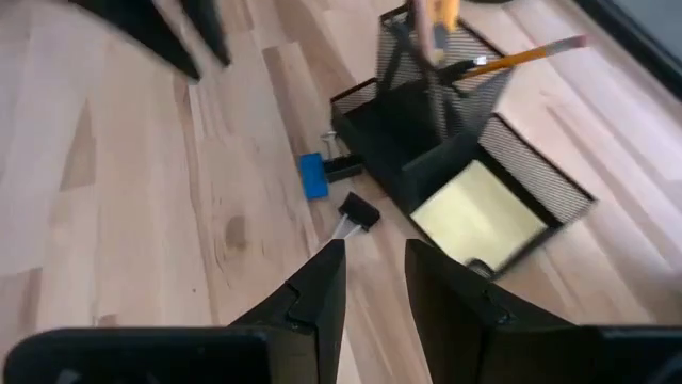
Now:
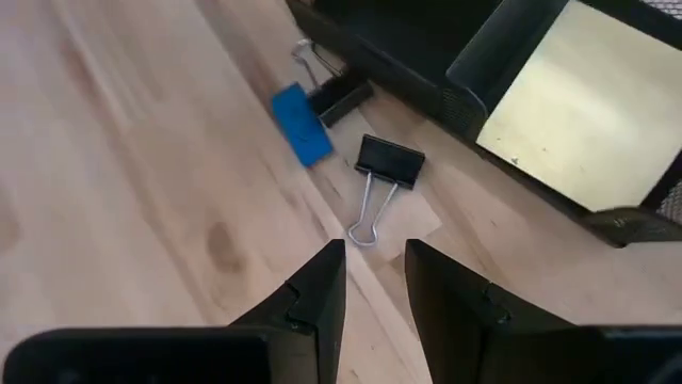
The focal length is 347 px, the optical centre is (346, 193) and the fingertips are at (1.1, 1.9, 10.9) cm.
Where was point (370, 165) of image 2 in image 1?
[348, 210]
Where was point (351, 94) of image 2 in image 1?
[349, 168]
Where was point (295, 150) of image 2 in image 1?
[305, 189]
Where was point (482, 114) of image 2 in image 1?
[414, 195]
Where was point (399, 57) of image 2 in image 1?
[381, 158]
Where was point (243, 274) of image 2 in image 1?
[243, 252]
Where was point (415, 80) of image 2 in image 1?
[386, 169]
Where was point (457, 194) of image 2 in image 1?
[392, 242]
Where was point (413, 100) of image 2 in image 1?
[383, 182]
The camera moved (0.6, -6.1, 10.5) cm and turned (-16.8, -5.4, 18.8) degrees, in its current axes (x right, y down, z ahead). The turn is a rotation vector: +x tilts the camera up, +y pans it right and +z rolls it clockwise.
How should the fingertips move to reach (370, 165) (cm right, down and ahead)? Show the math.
Same point in image 1: (348, 210)
Lens distortion: small
With the camera's turn undone = (348, 210) rotated by (16.8, 5.4, -18.8) degrees = (370, 101)
Disparity in y = 101 - 165 = -64 px
Pixels from centre = 101 - 193 = -92 px
Depth = (focal length * move down - pixels from centre * move ahead) / disparity = (347 * (-6.1) - (-92) * 10.5) / (-64) = (-2116.7 - (-966)) / (-64) = -1150.7 / (-64) = 18.0 cm
Right of the camera = (x - centre x) * depth / focal length = (370 - 346) * 18.0 / 347 = 1.2 cm
Down from the camera = (y - centre y) * depth / focal length = (165 - 193) * 18.0 / 347 = -1.5 cm
From the fingertips = (right, down, depth) - fingertips = (1.2, -1.5, 18.0) - (1.1, 1.9, 10.9) = (0.1, -3.4, 7.1) cm
Between the fingers? no
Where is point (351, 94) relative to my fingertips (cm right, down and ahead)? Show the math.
Same point in image 1: (349, 168)
Lens distortion: small
With the camera's turn undone = (349, 168) rotated by (16.8, 5.4, -18.8) degrees = (356, 57)
Disparity in y = 57 - 94 = -37 px
Pixels from centre = 57 - 193 = -136 px
Depth = (focal length * move down - pixels from centre * move ahead) / disparity = (347 * (-6.1) - (-136) * 10.5) / (-37) = (-2116.7 - (-1428)) / (-37) = -688.7 / (-37) = 18.6 cm
Right of the camera = (x - centre x) * depth / focal length = (351 - 346) * 18.6 / 347 = 0.3 cm
Down from the camera = (y - centre y) * depth / focal length = (94 - 193) * 18.6 / 347 = -5.3 cm
From the fingertips = (right, down, depth) - fingertips = (0.3, -5.3, 18.6) - (1.1, 1.9, 10.9) = (-0.8, -7.2, 7.7) cm
Between the fingers? no
